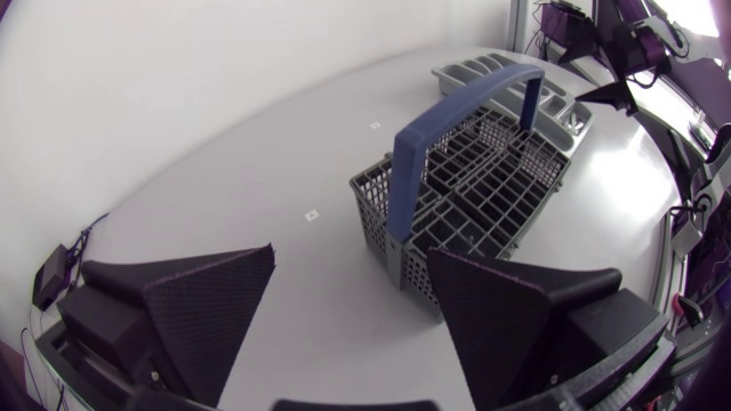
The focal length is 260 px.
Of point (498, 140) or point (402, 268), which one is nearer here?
point (402, 268)

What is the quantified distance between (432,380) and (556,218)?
29.0 cm

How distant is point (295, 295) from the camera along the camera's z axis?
294 millimetres

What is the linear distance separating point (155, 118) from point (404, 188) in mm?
601

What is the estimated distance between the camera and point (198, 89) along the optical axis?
1.620 feet

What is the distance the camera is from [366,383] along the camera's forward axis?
0.702ft

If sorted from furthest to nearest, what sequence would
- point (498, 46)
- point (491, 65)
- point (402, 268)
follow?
point (498, 46), point (491, 65), point (402, 268)

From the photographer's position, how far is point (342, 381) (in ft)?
0.712

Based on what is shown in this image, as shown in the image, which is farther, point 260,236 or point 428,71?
point 428,71

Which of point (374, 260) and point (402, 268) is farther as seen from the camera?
point (374, 260)

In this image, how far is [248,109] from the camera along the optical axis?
0.607 m

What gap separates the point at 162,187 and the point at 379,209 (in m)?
0.528

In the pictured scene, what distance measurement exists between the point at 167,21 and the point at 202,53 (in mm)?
123

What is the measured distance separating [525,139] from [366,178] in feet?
0.631

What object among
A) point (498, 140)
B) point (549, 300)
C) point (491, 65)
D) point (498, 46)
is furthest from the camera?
point (498, 46)

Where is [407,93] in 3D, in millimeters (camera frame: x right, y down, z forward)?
(125, -223, 583)

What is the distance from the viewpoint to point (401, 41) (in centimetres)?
76.2

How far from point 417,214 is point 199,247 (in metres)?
0.346

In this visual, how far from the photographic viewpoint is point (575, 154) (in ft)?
1.255

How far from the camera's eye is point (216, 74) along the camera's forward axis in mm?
503

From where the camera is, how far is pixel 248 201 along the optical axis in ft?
1.353

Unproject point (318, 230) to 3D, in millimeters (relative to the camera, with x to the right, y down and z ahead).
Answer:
(-51, 61, 356)

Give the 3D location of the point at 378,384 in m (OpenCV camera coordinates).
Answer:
(0.025, 0.206, 0.211)
